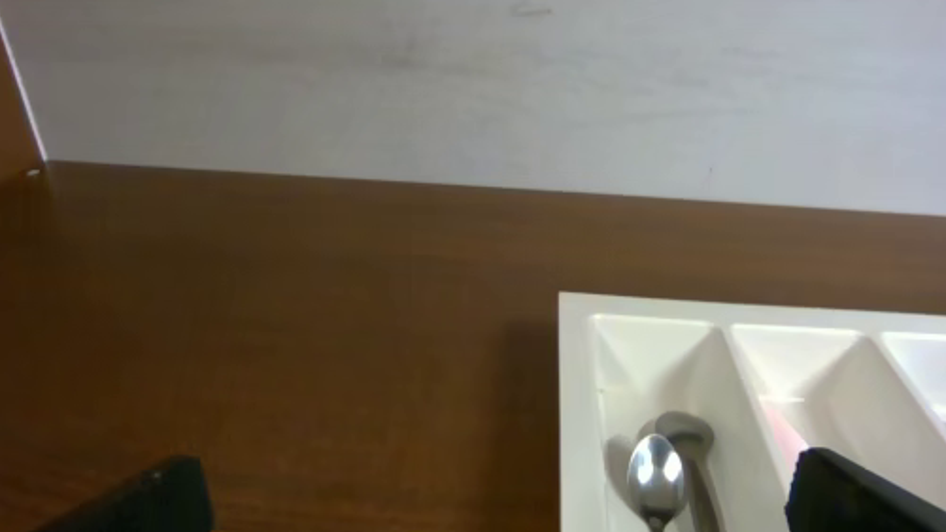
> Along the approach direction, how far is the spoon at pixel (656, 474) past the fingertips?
14.7 cm
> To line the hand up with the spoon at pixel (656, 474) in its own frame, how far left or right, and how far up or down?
Right by 7.2 cm, down by 14.3 cm
